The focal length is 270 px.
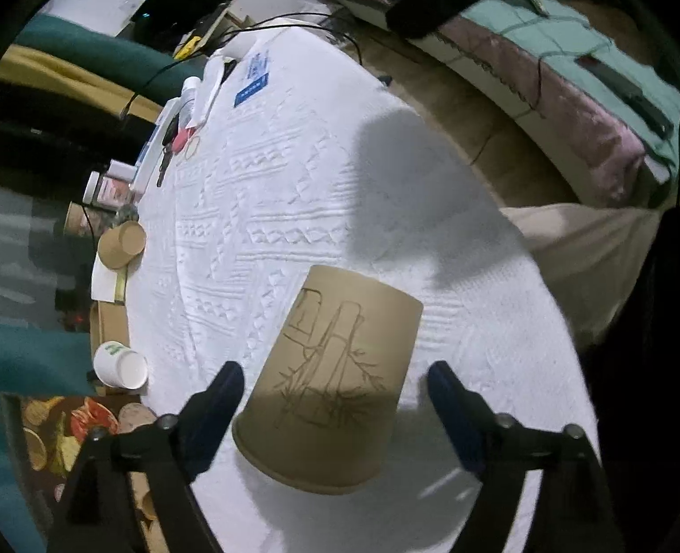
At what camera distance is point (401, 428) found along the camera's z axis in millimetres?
129

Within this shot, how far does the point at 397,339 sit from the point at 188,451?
0.08 metres

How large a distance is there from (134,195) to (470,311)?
558 mm

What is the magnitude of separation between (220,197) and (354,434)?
0.24 meters

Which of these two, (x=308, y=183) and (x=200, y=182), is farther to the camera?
(x=200, y=182)

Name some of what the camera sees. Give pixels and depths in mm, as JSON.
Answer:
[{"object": "white tablecloth", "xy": [293, 202], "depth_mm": 192}, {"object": "brown paper cup", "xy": [333, 379], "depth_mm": 82}]

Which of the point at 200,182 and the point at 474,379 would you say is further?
the point at 200,182

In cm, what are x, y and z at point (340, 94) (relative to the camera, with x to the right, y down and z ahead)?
(0.1, -15.0, 18.9)

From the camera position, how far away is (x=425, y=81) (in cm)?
91.2

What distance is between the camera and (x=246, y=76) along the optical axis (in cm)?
27.6

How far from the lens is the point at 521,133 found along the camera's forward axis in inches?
26.56

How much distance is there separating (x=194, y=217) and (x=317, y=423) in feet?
0.87

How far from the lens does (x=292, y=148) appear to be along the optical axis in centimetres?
20.2

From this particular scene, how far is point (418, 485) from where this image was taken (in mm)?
116

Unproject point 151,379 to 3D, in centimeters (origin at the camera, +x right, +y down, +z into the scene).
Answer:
(-25.6, 13.6, 28.5)

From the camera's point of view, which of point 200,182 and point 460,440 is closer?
point 460,440

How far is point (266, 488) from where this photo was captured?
16.6cm

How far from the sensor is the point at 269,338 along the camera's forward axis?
18.4cm
